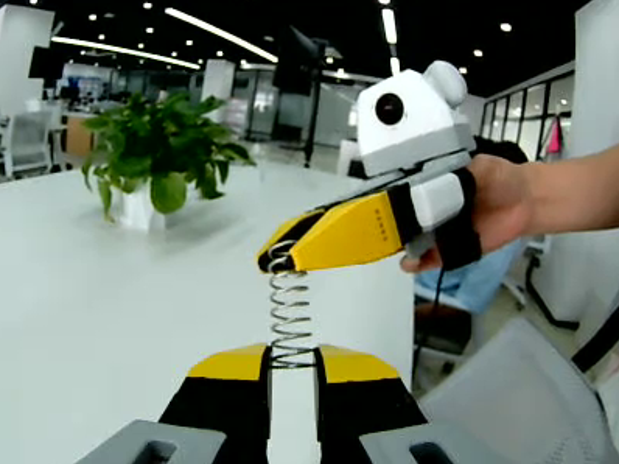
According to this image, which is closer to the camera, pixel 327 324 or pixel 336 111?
pixel 327 324

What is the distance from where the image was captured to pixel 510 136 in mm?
4448

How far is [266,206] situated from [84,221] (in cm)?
53.6

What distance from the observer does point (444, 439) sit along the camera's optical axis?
0.181 feet

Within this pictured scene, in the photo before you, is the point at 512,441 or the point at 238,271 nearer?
the point at 512,441

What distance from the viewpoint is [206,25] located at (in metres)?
4.683

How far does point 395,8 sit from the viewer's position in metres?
3.618

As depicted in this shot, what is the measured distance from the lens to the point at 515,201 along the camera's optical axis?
215 mm

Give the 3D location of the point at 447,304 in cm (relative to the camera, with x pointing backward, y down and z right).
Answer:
(-93.6, 22.7, 42.5)

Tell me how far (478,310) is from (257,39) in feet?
18.395

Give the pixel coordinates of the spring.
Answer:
(290, 309)

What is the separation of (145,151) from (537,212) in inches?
23.96

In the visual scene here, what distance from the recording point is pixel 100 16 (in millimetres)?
4047

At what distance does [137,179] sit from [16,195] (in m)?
0.483

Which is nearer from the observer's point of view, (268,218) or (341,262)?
(341,262)

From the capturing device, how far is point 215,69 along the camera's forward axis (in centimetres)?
512.5

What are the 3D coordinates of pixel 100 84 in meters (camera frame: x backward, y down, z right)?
(-4.818, -2.721, -3.922)

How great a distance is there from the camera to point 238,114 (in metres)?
4.968
